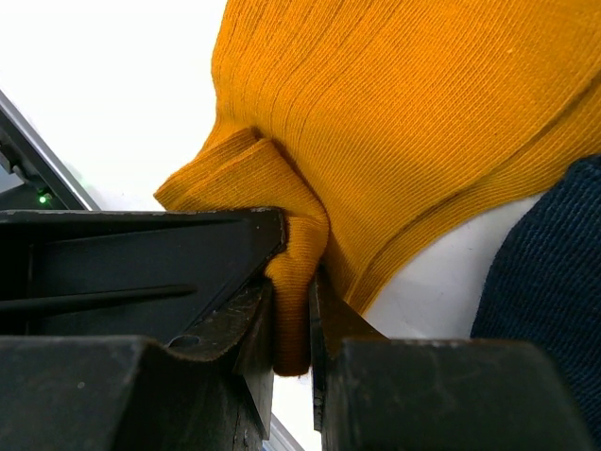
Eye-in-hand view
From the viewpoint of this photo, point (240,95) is 118 mm away.
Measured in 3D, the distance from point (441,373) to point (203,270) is 92 mm.
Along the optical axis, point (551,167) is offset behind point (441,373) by 46 mm.
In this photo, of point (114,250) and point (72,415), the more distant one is point (114,250).
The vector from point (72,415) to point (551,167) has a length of 91 mm.
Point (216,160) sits 123 mm from the camera.
